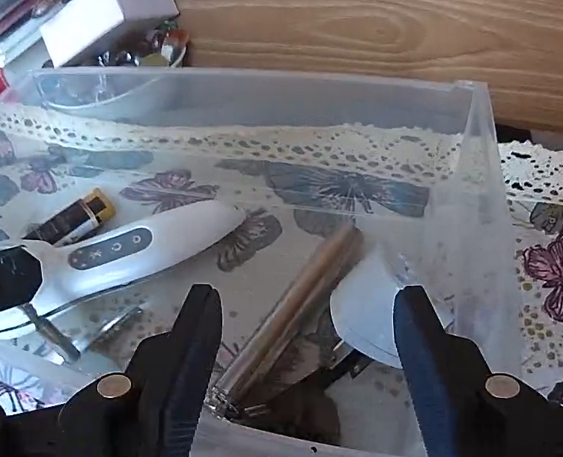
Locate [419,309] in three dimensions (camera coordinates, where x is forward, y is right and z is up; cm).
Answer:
(10.3, 3.2, -1.9)

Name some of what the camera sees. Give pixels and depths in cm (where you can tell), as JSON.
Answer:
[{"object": "clear plastic bin", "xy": [475, 169]}, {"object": "white plug adapter", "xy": [370, 313], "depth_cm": 15.2}]

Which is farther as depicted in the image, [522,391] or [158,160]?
[158,160]

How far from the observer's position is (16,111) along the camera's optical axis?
237 millimetres

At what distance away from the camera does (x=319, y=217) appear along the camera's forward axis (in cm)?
23.8

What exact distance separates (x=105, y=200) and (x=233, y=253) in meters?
0.080

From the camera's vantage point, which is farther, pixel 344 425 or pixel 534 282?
pixel 534 282

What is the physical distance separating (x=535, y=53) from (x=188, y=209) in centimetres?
23.8

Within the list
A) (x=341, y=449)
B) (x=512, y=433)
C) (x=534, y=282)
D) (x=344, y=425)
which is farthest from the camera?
(x=534, y=282)

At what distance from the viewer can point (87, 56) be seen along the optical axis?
0.910 feet

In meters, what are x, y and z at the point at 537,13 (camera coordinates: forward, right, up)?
(0.235, 0.160, 0.133)

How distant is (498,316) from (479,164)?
0.238 feet

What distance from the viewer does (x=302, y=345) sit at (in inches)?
7.38

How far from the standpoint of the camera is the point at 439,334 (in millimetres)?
94

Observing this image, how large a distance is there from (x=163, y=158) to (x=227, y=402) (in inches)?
6.39

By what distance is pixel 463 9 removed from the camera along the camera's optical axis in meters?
0.252

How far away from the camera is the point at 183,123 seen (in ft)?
0.865

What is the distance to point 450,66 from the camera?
284 millimetres
